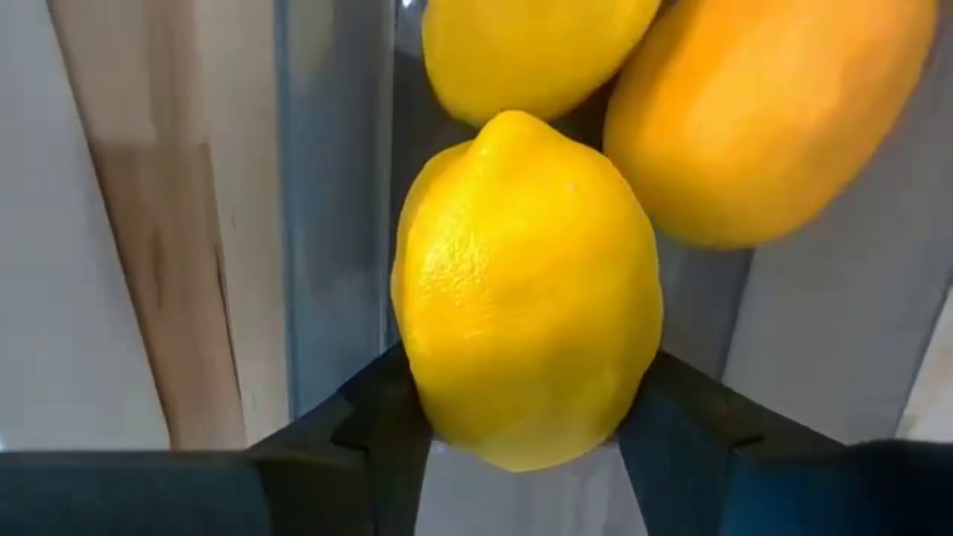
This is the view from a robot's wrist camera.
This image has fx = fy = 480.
### gripper aperture needed for the yellow lemon? (Unit: meters)
0.045m.

### If I'm looking through this camera, how far away is the yellow lemon? (Unit: meters)
0.074m.

